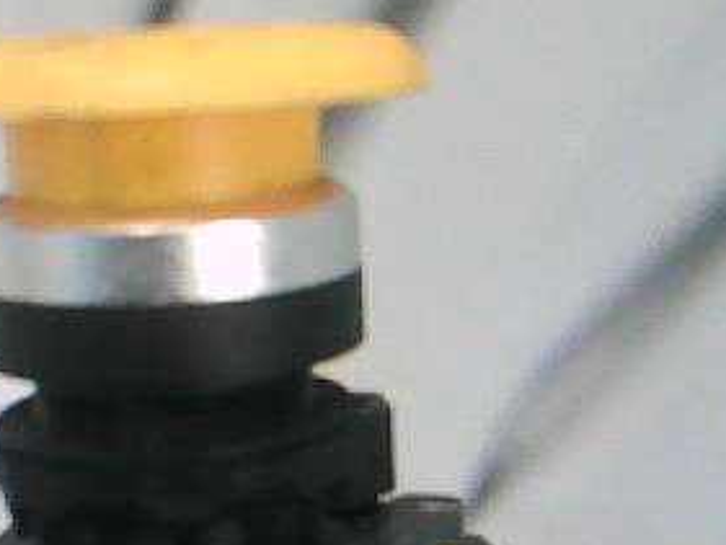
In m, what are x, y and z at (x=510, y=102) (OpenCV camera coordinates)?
(0.048, -0.057, 0.438)

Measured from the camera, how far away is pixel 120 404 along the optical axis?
9.2cm

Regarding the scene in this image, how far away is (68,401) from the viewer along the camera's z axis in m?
0.09

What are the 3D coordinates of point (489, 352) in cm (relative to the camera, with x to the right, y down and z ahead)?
(4.9, 3.2, 50.9)

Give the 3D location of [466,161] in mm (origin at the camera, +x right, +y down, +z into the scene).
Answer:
(36, -39, 458)

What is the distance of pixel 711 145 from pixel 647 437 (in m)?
0.12

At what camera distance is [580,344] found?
50.2 centimetres

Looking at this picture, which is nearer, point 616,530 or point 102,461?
point 102,461

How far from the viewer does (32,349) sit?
9.1 centimetres

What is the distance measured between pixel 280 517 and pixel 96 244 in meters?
0.02

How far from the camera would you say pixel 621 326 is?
1.604 feet

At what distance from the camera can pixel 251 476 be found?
0.298 feet

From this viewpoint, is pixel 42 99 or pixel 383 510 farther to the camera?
pixel 383 510

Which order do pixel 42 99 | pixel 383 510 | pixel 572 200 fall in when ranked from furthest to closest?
pixel 572 200, pixel 383 510, pixel 42 99

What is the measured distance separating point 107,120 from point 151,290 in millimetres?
13

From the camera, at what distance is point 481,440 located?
54.2cm

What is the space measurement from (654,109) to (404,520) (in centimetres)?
33.7

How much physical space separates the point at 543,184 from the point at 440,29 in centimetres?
6.4

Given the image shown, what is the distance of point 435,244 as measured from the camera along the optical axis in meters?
0.48

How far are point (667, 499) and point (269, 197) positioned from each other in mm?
450

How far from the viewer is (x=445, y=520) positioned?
0.11 meters

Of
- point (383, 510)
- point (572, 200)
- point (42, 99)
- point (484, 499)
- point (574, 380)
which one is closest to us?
point (42, 99)
